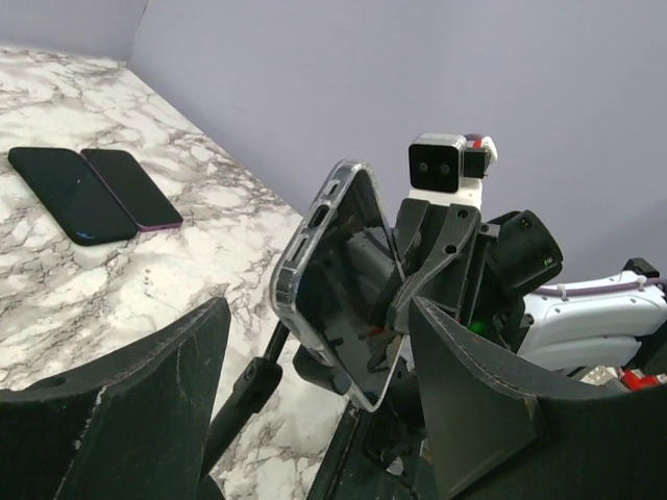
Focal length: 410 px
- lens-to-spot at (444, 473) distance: 10 centimetres
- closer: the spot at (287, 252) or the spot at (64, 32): the spot at (287, 252)
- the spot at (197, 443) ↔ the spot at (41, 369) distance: 28 centimetres
